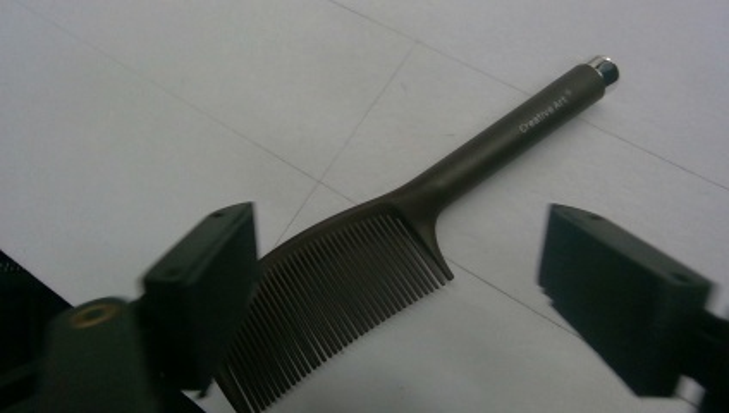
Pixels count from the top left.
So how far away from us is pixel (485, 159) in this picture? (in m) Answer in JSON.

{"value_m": 0.16}

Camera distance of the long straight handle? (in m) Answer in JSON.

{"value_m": 0.16}

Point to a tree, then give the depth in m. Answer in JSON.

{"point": null, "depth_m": null}

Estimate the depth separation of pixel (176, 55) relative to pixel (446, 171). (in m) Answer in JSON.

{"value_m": 0.04}

